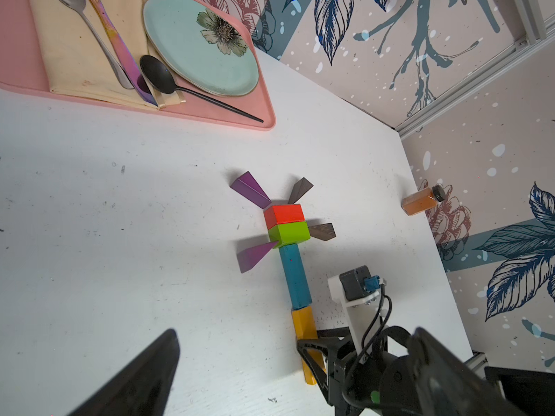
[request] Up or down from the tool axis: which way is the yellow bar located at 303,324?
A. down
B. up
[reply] A
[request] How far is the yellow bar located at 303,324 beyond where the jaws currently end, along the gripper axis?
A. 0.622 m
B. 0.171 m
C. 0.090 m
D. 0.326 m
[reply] B
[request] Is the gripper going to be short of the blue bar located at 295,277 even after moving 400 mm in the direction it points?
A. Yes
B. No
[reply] B
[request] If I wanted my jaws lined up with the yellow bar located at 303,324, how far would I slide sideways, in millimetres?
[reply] Right 15 mm
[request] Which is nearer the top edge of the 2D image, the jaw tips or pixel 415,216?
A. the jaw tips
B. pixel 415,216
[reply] B
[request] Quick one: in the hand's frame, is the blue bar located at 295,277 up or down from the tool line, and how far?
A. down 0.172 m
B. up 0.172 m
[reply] A
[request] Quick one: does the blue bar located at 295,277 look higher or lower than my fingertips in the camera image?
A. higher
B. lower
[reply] A
